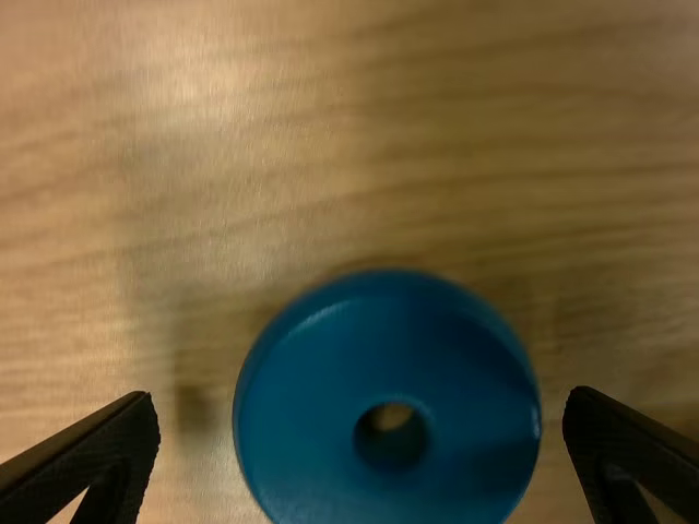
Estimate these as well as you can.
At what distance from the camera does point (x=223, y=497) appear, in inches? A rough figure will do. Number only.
4

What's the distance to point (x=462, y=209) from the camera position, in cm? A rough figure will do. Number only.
10

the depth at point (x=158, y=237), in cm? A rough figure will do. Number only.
10

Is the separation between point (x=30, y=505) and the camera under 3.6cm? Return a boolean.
false

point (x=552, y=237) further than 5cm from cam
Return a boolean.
true

